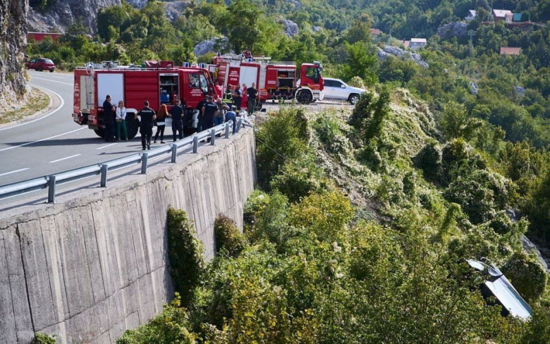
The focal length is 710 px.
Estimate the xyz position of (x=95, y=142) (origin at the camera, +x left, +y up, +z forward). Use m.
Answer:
(6.04, 0.98, 23.83)

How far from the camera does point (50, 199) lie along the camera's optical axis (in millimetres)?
10570

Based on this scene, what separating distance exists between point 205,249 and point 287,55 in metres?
51.0

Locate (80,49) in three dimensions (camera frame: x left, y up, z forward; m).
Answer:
(19.95, 12.60, 72.62)

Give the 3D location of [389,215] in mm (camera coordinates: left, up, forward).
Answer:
(-5102, -1915, 31516)

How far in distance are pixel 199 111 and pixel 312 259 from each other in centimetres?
999

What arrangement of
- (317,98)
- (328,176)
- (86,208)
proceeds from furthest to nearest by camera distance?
1. (317,98)
2. (328,176)
3. (86,208)

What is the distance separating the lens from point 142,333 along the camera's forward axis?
12.6 metres

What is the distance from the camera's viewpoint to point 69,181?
11.4 meters

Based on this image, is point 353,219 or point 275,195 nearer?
point 275,195

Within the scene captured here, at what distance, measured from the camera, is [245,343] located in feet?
39.4

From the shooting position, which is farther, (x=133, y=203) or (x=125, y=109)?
(x=125, y=109)

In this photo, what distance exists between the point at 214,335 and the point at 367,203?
64.5ft

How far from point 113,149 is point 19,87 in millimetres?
17061

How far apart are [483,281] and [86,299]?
7.66m

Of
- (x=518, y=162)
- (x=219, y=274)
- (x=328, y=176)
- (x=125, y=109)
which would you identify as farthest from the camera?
(x=518, y=162)

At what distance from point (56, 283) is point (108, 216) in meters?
2.11

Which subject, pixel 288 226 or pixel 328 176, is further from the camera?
pixel 328 176

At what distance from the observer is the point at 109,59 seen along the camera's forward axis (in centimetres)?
6184

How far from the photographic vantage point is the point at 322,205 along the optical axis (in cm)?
2223

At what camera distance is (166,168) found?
15273 millimetres

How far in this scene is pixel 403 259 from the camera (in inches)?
581

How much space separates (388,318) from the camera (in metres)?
11.7
